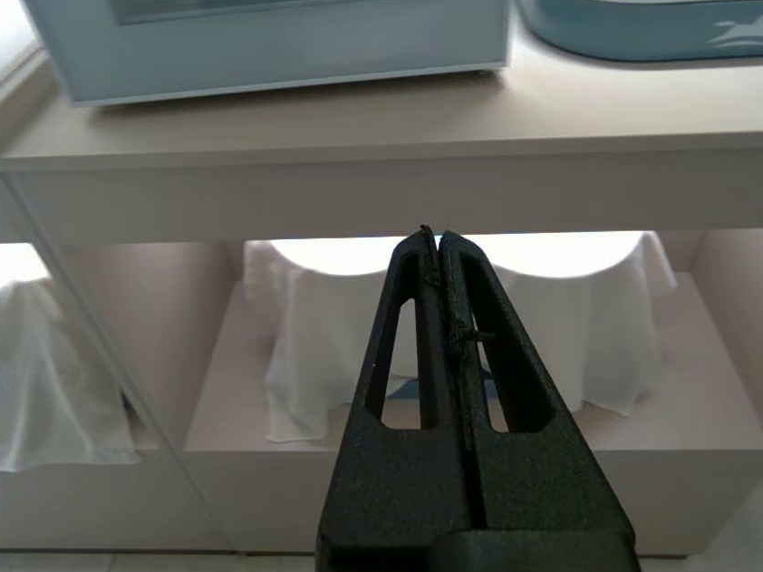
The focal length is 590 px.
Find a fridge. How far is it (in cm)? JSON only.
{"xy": [258, 45], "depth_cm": 48.5}
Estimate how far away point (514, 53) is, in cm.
55.9
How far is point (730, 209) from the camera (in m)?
0.501
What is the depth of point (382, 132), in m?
0.475
